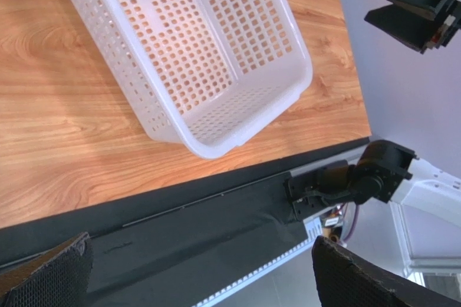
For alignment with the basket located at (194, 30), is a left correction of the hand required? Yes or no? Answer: Yes.
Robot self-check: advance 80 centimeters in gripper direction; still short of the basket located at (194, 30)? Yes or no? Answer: No.
